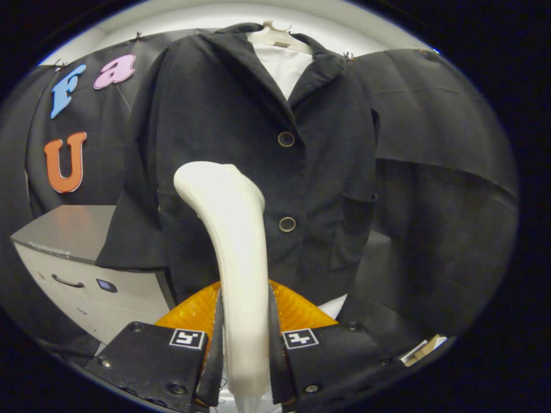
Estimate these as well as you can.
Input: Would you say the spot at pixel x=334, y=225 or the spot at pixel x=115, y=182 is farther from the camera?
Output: spot at pixel x=115, y=182
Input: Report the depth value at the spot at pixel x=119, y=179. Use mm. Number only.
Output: 518
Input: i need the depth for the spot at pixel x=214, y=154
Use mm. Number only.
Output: 197
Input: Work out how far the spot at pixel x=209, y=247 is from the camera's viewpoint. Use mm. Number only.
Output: 207
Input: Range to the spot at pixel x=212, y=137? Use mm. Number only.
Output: 193
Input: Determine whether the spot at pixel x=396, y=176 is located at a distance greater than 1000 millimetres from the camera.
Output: no
